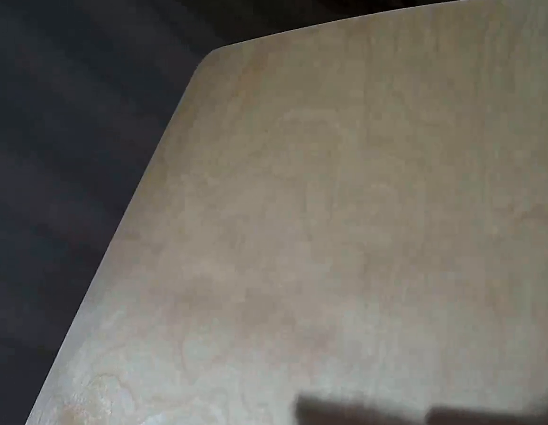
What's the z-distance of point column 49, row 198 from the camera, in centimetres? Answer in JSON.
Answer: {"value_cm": 80.9}
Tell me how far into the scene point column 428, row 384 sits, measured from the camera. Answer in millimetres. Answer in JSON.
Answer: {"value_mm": 179}
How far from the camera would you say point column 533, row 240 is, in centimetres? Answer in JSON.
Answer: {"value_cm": 18.6}
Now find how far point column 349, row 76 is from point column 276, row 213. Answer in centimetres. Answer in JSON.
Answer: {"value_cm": 9.4}
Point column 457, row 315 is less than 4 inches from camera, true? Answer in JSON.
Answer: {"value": false}
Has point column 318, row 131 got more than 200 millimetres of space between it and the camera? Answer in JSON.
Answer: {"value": true}
